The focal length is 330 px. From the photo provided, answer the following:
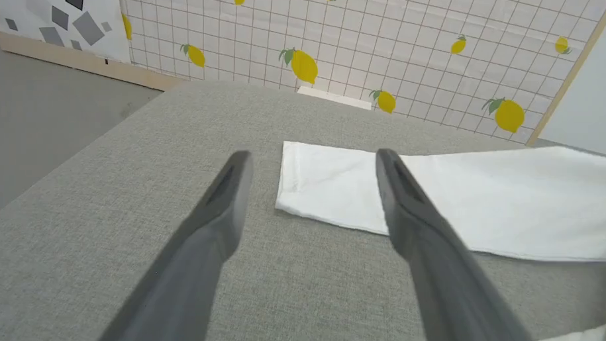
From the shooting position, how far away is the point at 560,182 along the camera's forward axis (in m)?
0.302

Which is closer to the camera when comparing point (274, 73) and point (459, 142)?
point (459, 142)

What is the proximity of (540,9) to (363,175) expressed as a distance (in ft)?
2.471

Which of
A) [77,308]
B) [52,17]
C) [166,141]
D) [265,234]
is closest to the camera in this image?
[77,308]

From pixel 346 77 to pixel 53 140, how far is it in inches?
32.24

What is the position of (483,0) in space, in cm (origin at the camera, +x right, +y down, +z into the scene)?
(42.9, -40.3, 73.3)

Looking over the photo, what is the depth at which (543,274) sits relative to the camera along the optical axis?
247 millimetres

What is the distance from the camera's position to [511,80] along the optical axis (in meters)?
0.828

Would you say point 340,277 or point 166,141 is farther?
point 166,141

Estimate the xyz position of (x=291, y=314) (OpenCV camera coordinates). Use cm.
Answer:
(-0.7, 8.4, 19.8)

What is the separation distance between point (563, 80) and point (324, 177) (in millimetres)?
848

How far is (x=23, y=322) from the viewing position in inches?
7.01

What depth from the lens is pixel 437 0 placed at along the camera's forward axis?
2.473ft

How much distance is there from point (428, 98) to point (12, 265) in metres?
0.923

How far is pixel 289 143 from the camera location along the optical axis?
0.335 m

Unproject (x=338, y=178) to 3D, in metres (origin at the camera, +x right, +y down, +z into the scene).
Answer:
(0.031, 0.007, 0.297)

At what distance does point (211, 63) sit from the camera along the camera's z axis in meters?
0.981

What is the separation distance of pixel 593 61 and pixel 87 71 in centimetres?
163.5

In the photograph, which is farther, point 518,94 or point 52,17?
point 52,17

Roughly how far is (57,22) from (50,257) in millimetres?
1153

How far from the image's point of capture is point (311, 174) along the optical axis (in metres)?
0.298

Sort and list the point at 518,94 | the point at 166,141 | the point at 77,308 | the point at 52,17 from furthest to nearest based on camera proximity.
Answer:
the point at 52,17 → the point at 518,94 → the point at 166,141 → the point at 77,308

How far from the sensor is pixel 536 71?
801 millimetres
